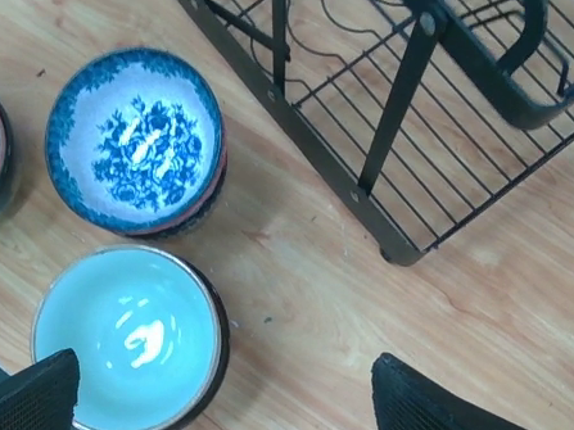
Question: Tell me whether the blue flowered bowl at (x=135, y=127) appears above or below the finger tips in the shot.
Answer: Above

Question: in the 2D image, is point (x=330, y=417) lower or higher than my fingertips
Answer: Lower

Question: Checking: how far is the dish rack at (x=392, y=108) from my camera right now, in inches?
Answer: Roughly 10.6 inches

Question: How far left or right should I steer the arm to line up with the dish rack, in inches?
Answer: Right: 3.0 inches

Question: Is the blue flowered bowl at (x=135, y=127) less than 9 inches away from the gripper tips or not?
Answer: No

